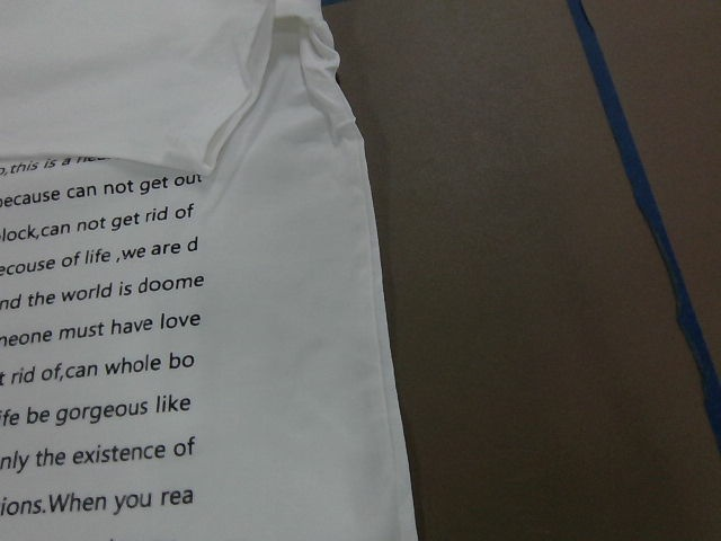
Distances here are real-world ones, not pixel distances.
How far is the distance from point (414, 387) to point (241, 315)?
0.101 meters

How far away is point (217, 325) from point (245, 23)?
212 millimetres

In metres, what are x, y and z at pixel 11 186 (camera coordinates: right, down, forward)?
(-0.224, -0.053, 0.333)

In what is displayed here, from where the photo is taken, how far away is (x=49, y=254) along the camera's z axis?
12.38 inches

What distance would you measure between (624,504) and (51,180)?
366 mm

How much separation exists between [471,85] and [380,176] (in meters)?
0.082

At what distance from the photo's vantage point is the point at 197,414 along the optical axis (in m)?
0.268

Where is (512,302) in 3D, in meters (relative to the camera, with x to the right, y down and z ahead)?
(0.077, 0.017, 0.268)

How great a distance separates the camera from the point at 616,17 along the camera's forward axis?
320 mm

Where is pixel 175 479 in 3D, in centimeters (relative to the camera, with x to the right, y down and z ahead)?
(-9.3, 10.5, 25.8)

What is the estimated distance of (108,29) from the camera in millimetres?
372

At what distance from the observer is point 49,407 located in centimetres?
28.0

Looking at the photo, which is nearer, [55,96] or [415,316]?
[415,316]

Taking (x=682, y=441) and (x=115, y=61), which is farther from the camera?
(x=115, y=61)

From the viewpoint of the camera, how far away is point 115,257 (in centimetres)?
30.7

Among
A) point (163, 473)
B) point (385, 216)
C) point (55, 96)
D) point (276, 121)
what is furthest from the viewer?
point (55, 96)

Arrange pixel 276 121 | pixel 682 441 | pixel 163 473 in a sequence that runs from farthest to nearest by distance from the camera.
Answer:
pixel 276 121 > pixel 163 473 > pixel 682 441

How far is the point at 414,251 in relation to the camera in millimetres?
285

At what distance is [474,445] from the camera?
0.809 ft

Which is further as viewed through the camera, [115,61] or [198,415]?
[115,61]

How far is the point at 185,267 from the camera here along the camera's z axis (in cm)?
29.9

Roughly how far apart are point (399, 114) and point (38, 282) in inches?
9.36

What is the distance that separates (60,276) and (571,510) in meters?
0.300
